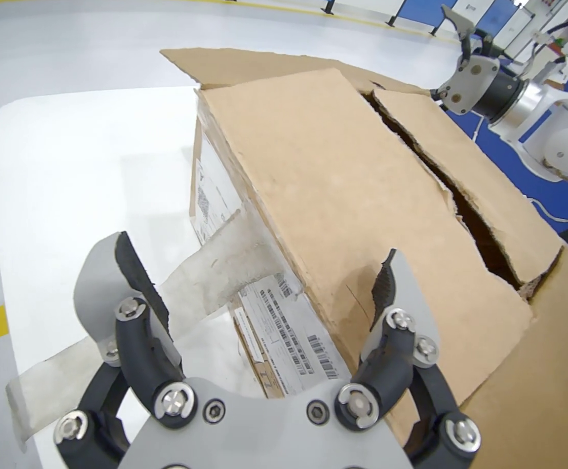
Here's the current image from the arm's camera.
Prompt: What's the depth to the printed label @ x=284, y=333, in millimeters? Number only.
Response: 155

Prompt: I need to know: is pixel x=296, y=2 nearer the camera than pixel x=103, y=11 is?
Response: nope

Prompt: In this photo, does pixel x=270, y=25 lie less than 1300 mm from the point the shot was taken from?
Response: nope

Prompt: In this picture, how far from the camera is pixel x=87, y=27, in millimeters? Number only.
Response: 1466

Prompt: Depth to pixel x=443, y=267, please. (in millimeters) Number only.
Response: 148

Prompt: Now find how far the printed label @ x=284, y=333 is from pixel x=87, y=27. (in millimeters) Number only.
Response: 2370

